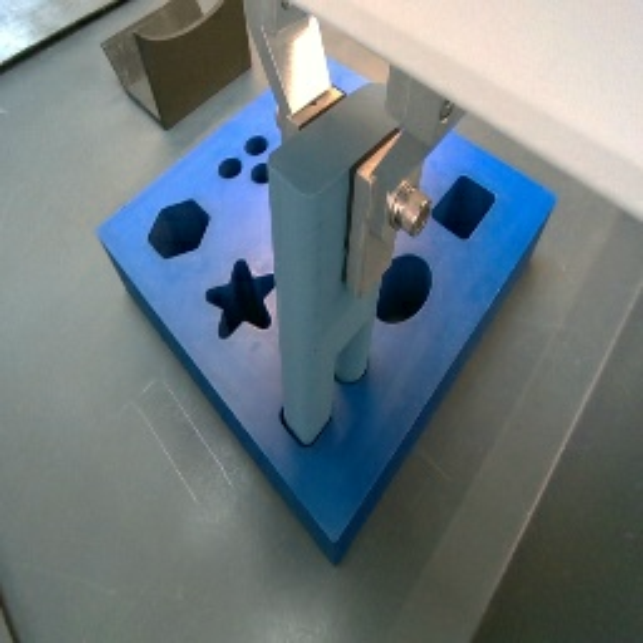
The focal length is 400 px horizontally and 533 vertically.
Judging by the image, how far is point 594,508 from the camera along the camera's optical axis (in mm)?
187

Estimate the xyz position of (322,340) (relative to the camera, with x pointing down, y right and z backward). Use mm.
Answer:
(5, 3, -152)

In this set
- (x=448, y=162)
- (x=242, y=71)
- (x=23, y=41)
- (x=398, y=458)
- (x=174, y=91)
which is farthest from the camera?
(x=23, y=41)

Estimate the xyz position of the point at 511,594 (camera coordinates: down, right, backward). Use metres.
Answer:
(0.104, 0.101, -0.200)

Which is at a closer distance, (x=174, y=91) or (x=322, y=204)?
(x=322, y=204)

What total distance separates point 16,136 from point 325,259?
17.90 inches

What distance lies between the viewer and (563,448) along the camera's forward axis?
0.791ft

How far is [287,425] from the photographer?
0.206 metres

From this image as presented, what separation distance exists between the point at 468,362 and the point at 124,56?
427 millimetres

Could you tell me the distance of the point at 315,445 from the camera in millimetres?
199

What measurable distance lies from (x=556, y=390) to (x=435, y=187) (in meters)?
0.130

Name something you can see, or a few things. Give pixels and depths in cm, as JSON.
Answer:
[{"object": "blue board", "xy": [187, 277], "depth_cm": 25.2}]

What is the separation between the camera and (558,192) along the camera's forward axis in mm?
336

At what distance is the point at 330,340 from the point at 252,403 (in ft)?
0.240

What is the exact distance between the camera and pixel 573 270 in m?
0.299

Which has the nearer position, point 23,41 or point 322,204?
point 322,204

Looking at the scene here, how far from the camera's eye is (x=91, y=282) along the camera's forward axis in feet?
1.057

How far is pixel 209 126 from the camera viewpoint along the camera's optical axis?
15.94 inches
